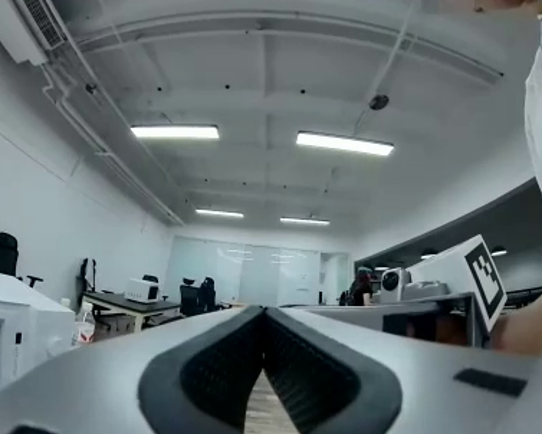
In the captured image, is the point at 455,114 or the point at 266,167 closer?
the point at 455,114

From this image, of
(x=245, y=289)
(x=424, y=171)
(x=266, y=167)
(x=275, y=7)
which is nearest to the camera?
(x=275, y=7)

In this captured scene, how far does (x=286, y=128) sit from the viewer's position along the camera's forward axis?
10.805ft

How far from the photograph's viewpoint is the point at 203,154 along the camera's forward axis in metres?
4.19

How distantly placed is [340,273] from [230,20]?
219.28 inches

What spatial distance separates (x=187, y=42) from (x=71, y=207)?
2869 millimetres

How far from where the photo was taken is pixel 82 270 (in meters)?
2.77

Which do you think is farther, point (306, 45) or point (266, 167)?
point (266, 167)

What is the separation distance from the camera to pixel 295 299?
5273mm

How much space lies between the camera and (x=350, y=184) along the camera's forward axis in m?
4.75

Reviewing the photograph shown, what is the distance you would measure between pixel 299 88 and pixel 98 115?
9.953ft

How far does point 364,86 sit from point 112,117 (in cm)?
371.0

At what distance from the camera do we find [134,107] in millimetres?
2831

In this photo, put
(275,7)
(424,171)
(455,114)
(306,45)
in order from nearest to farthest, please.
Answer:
(275,7), (306,45), (455,114), (424,171)

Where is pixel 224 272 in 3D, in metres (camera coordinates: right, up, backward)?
(-1.156, -1.410, -5.344)

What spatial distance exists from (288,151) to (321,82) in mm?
1575

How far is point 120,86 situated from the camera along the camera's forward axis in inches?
97.55

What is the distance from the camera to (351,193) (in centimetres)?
519.9

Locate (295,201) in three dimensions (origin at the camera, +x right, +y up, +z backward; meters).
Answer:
(0.638, 0.393, -5.617)

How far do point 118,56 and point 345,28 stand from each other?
2.70m

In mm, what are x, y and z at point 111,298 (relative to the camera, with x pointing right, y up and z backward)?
(-1736, -916, -1982)

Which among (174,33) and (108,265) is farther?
(108,265)

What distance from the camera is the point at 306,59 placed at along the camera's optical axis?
6.936 feet
